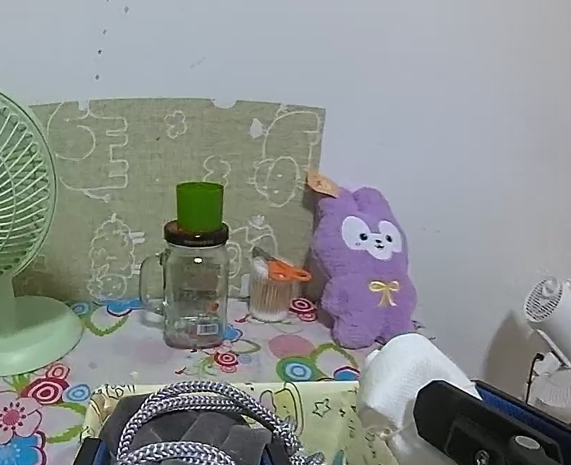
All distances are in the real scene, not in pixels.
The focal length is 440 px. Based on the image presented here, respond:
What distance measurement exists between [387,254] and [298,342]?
16.3cm

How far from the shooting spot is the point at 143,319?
0.540m

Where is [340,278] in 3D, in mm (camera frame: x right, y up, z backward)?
(70, -56, -552)

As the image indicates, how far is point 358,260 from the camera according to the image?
1.805 ft

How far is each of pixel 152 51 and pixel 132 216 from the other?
0.228 m

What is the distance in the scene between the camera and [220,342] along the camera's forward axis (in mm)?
501

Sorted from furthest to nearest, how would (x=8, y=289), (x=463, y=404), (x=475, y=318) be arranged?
(x=475, y=318), (x=8, y=289), (x=463, y=404)

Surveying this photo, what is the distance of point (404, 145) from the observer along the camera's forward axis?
25.44 inches

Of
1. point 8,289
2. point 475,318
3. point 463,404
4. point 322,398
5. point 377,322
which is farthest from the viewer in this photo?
point 475,318

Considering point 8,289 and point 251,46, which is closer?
point 8,289

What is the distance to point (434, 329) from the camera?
77.0 cm

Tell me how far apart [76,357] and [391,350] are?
0.411 meters

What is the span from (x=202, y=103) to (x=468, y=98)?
42.5 centimetres

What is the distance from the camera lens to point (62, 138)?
0.511 meters

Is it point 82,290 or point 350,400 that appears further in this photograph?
point 82,290

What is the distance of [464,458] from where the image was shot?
9.6cm

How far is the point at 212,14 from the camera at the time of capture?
0.520 metres

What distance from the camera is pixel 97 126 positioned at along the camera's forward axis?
1.707ft

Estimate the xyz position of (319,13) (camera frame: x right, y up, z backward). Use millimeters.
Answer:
(63, 308, -555)

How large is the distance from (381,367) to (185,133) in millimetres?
478

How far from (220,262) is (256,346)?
0.115 m

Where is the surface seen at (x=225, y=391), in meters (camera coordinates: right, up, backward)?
(-0.016, -0.044, -0.115)

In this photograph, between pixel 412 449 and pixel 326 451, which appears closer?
pixel 412 449
